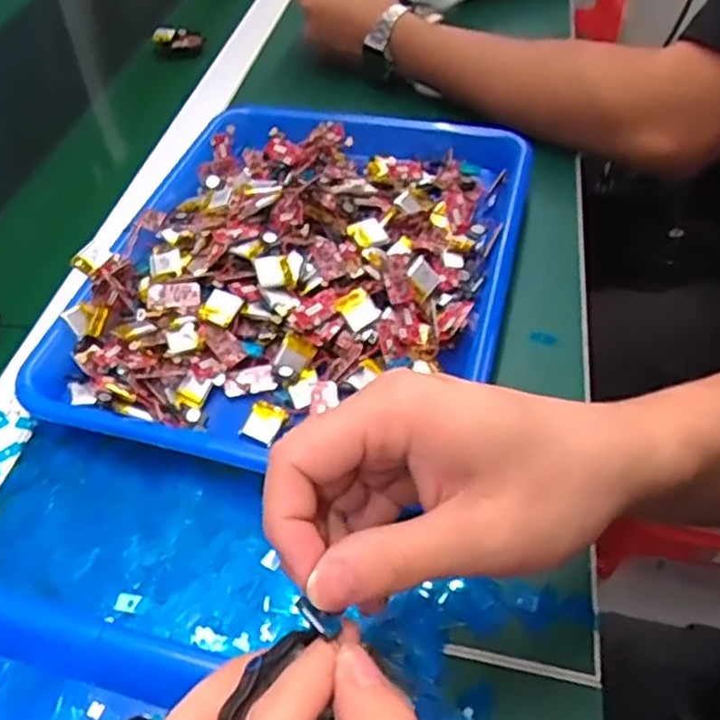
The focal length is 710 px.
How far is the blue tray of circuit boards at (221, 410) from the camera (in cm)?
46.1
